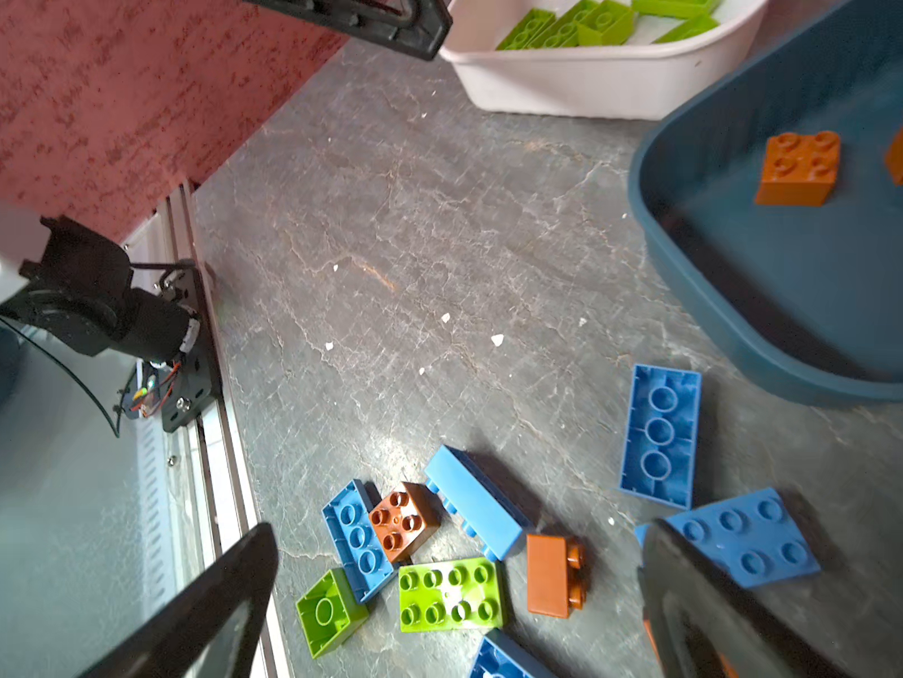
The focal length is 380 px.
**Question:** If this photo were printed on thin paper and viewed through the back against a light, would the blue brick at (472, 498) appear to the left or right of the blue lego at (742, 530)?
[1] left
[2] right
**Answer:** 2

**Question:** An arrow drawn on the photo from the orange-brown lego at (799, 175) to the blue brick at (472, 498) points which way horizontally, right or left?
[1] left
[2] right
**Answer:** 1

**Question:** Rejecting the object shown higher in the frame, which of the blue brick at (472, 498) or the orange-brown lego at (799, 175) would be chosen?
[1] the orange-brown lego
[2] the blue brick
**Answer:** 2

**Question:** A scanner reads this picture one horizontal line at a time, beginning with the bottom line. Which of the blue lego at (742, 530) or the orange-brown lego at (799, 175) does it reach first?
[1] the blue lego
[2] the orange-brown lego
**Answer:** 1

